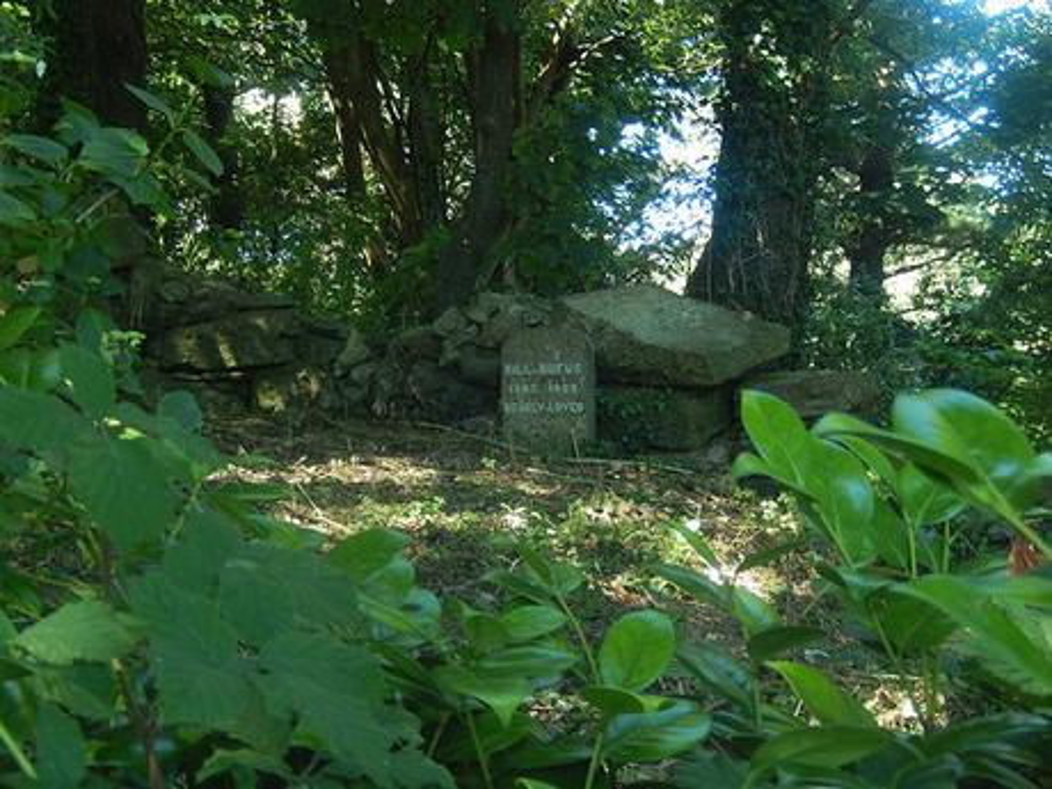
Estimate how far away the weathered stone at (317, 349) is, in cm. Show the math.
Opposite edges: (295, 347), (344, 347)
Actual size ≈ 30.5 cm
Size in pixels = 344 − 295 = 49 px
Focal length ≈ 1200 px
Depth = focal length × actual size ÷ size in pixels = 1200 × 30.5 ÷ 49 = 746.9 cm
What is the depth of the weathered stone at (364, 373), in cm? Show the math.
Opposite edges: (348, 380), (378, 367)
Actual size ≈ 20.1 cm
Size in pixels = √((378 − 348)² + (380 − 367)²) = 33 px
Depth = focal length × actual size ÷ size in pixels = 1200 × 20.1 ÷ 33 = 730.9 cm
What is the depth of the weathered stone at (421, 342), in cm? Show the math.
Opposite edges: (395, 342), (440, 342)
Actual size ≈ 28.3 cm
Size in pixels = 440 − 395 = 45 px
Depth = focal length × actual size ÷ size in pixels = 1200 × 28.3 ÷ 45 = 754.7 cm
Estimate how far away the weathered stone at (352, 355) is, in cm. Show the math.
Opposite edges: (361, 332), (338, 375)
Actual size ≈ 30.1 cm
Size in pixels = √((361 − 338)² + (375 − 332)²) = 49 px
Depth = focal length × actual size ÷ size in pixels = 1200 × 30.1 ÷ 49 = 737.1 cm
